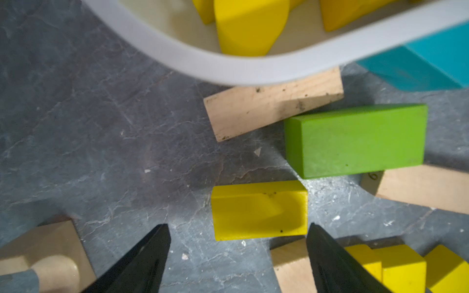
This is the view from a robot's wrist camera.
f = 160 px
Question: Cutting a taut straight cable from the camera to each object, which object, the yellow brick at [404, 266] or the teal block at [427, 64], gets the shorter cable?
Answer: the teal block

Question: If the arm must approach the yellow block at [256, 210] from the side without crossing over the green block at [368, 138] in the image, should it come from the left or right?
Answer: left

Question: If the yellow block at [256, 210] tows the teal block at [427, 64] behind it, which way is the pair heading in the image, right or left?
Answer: left

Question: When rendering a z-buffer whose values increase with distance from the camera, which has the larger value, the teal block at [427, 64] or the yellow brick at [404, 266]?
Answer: the yellow brick

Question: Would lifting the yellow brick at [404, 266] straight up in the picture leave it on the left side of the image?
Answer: no

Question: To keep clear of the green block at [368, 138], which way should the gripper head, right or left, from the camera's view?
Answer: left

